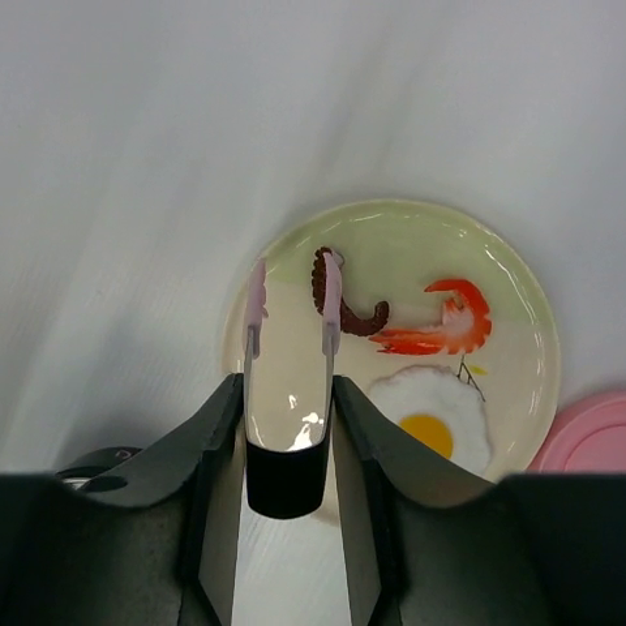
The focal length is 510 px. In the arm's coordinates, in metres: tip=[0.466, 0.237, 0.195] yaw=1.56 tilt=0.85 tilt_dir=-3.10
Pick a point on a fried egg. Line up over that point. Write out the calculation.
Fried egg: pixel (433, 404)
Spot straight below the gripper: (308, 343)
Gap right in the image ~ 0.077 m
Gap up in the image ~ -0.038 m
Image right, in the arm's axes = (cos(yaw), sin(yaw)) = (cos(1.56), sin(1.56)) = (0.011, 1.000)
Image up, in the arm's axes = (-sin(yaw), cos(yaw)) = (-1.000, 0.011)
Move = gap right * image right + gap up * image up = 0.077 * (0.011, 1.000) + (-0.038) * (-1.000, 0.011) = (0.039, 0.077) m
Target = tip + move = (0.466, 0.237) + (0.039, 0.077) = (0.505, 0.314) m
Length of the move = sqrt(0.039**2 + 0.077**2) = 0.086 m
Already lined up (within 0.02 m)? 0.086 >= 0.02, so no
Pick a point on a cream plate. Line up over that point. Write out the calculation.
Cream plate: pixel (398, 247)
Spot straight below the gripper: (308, 343)
Gap right in the image ~ 0.055 m
Gap up in the image ~ 0.059 m
Image right, in the arm's axes = (cos(yaw), sin(yaw)) = (cos(1.56), sin(1.56)) = (0.011, 1.000)
Image up, in the arm's axes = (-sin(yaw), cos(yaw)) = (-1.000, 0.011)
Move = gap right * image right + gap up * image up = 0.055 * (0.011, 1.000) + 0.059 * (-1.000, 0.011) = (-0.058, 0.056) m
Target = tip + move = (0.466, 0.237) + (-0.058, 0.056) = (0.408, 0.293) m
Length of the move = sqrt((-0.058)**2 + 0.056**2) = 0.081 m
Already lined up (within 0.02 m)? 0.081 >= 0.02, so no
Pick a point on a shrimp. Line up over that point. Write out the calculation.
Shrimp: pixel (464, 326)
Spot straight below the gripper: (308, 343)
Gap right in the image ~ 0.095 m
Gap up in the image ~ 0.010 m
Image right, in the arm's axes = (cos(yaw), sin(yaw)) = (cos(1.56), sin(1.56)) = (0.011, 1.000)
Image up, in the arm's axes = (-sin(yaw), cos(yaw)) = (-1.000, 0.011)
Move = gap right * image right + gap up * image up = 0.095 * (0.011, 1.000) + 0.010 * (-1.000, 0.011) = (-0.009, 0.095) m
Target = tip + move = (0.466, 0.237) + (-0.009, 0.095) = (0.457, 0.332) m
Length of the move = sqrt((-0.009)**2 + 0.095**2) = 0.095 m
Already lined up (within 0.02 m)? 0.095 >= 0.02, so no
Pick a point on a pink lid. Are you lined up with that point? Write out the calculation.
Pink lid: pixel (609, 431)
Spot straight below the gripper: (308, 343)
Gap right in the image ~ 0.189 m
Gap up in the image ~ -0.057 m
Image right, in the arm's axes = (cos(yaw), sin(yaw)) = (cos(1.56), sin(1.56)) = (0.011, 1.000)
Image up, in the arm's axes = (-sin(yaw), cos(yaw)) = (-1.000, 0.011)
Move = gap right * image right + gap up * image up = 0.189 * (0.011, 1.000) + (-0.057) * (-1.000, 0.011) = (0.059, 0.188) m
Target = tip + move = (0.466, 0.237) + (0.059, 0.188) = (0.525, 0.425) m
Length of the move = sqrt(0.059**2 + 0.188**2) = 0.197 m
Lined up (within 0.02 m)? 0.197 >= 0.02, so no
